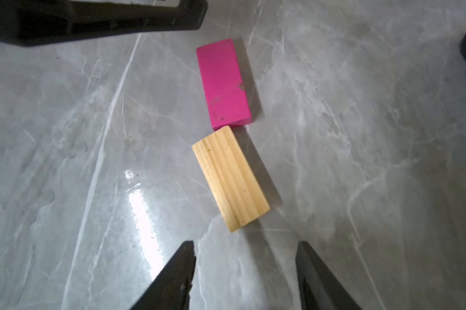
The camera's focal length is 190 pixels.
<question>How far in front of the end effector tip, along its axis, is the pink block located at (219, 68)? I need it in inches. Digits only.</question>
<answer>3.3</answer>
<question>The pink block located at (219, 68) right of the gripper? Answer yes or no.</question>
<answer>no</answer>
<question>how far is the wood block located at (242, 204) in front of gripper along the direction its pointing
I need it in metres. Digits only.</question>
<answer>0.031</answer>
